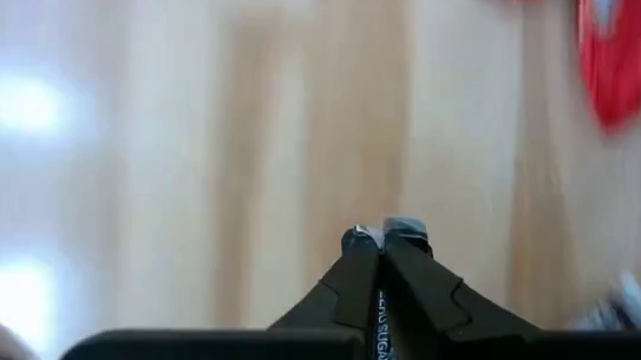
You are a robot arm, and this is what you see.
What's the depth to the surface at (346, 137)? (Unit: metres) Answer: approximately 0.16 m
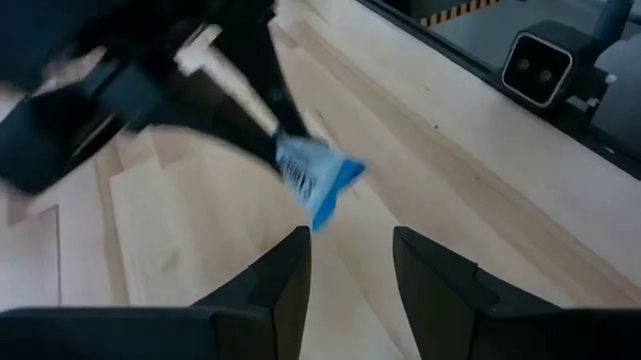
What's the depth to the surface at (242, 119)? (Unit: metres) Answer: approximately 0.15 m
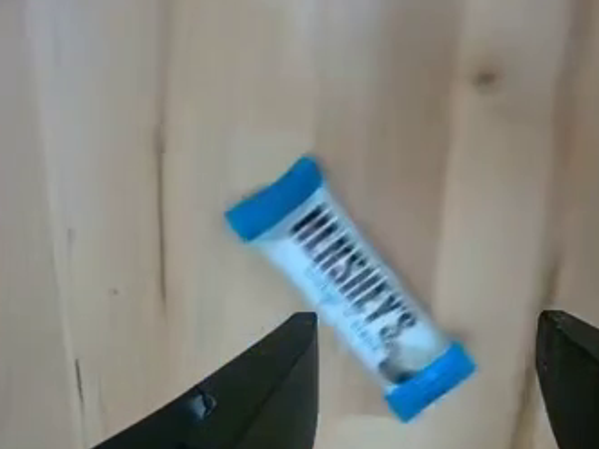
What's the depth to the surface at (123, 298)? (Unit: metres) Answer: approximately 0.22 m
